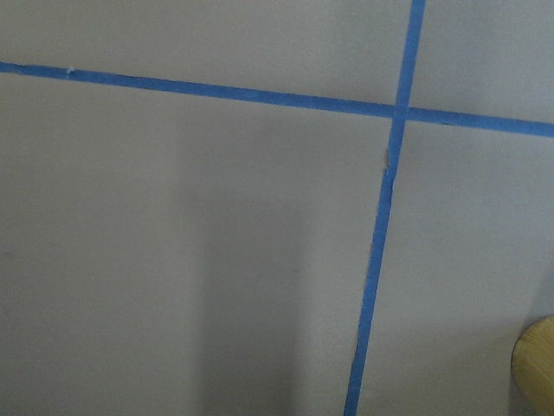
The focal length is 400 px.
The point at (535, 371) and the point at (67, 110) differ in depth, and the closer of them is the point at (535, 371).
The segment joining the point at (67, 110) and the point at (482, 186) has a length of 14 inches.
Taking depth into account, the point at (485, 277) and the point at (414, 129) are 5 inches apart.
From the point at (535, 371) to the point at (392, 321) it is 4 inches.
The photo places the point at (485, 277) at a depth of 12 inches.
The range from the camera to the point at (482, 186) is 12 inches.
